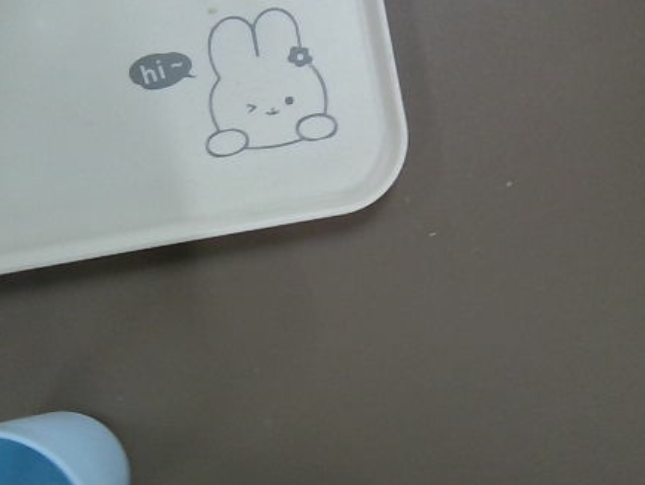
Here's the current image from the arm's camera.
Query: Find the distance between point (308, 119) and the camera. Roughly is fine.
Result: In camera coordinates, point (308, 119) has a depth of 31 cm.
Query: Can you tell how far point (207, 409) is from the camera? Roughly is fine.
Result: The distance between the camera and point (207, 409) comes out to 31 cm.
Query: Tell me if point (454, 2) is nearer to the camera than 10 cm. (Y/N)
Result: N
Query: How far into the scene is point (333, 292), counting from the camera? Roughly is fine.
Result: Looking through the camera, point (333, 292) is about 31 cm away.
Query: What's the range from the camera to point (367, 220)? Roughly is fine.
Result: Point (367, 220) lies at roughly 31 cm from the camera.
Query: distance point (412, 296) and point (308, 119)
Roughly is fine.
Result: Point (412, 296) and point (308, 119) sit about 9 cm from each other.
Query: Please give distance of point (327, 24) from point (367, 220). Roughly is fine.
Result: A string stretched from point (327, 24) to point (367, 220) would measure 9 cm.
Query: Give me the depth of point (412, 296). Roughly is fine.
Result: The distance between the lens and point (412, 296) is 31 cm.
